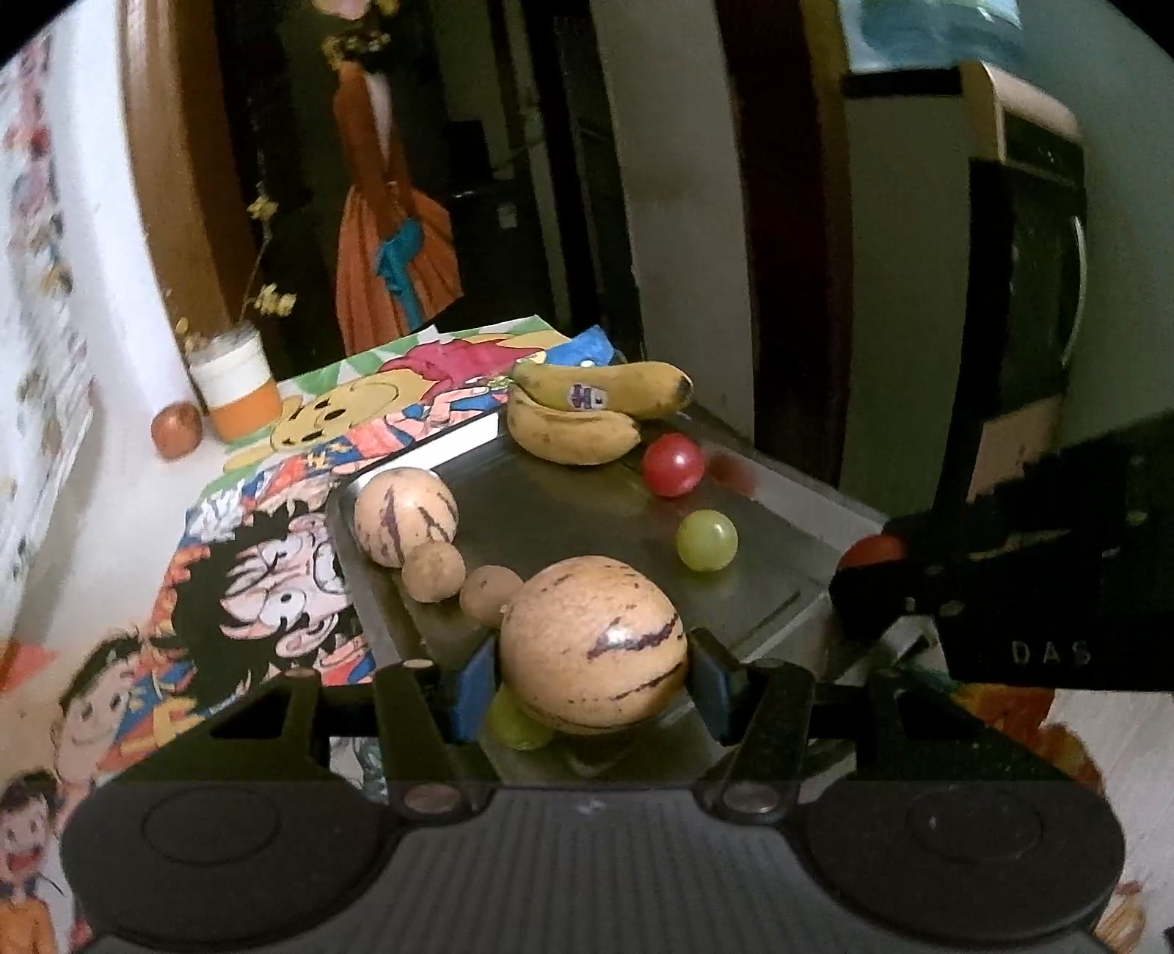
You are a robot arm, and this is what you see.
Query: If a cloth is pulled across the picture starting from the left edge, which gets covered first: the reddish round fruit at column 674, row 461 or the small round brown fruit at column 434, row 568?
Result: The small round brown fruit
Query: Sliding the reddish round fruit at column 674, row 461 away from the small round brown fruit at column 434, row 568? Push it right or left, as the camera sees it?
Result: Right
